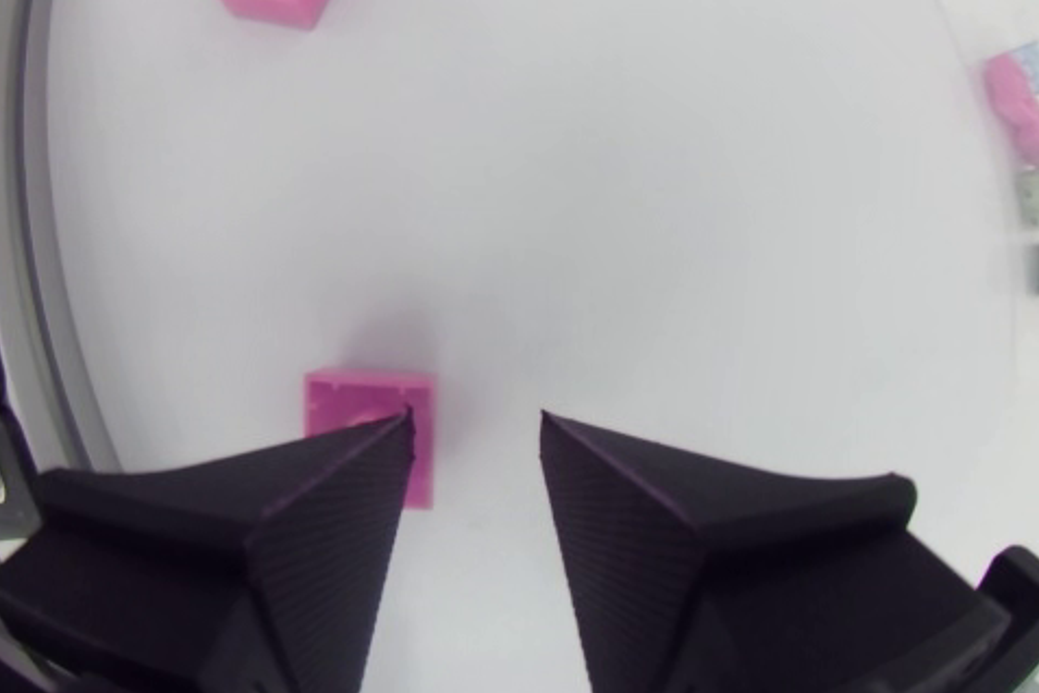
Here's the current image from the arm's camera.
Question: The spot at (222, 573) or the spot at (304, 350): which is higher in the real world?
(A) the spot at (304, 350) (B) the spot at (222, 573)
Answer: B

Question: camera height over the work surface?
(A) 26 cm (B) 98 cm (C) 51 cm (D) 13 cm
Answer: D

